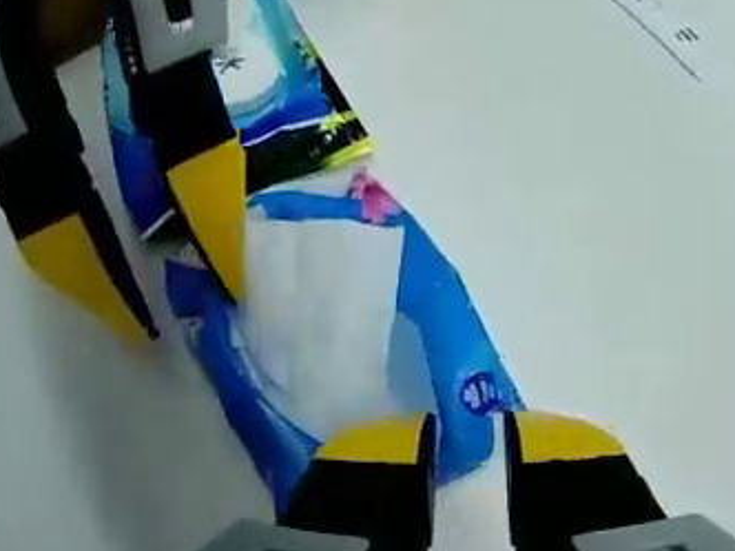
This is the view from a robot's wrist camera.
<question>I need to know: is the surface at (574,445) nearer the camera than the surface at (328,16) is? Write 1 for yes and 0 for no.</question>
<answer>1</answer>
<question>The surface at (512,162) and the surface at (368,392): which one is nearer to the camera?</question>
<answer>surface at (368,392)</answer>
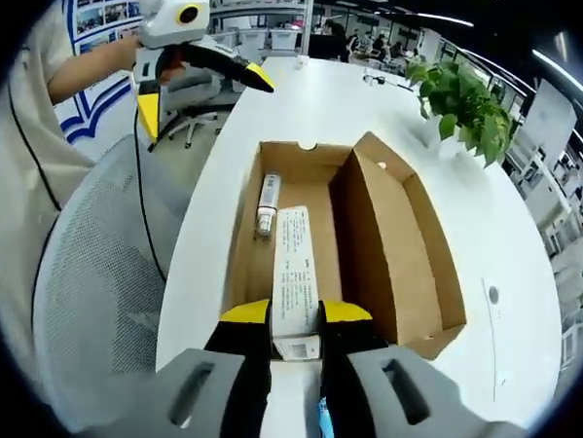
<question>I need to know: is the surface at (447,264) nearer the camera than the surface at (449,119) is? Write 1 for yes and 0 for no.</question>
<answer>1</answer>
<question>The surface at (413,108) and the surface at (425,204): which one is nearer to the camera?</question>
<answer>surface at (425,204)</answer>
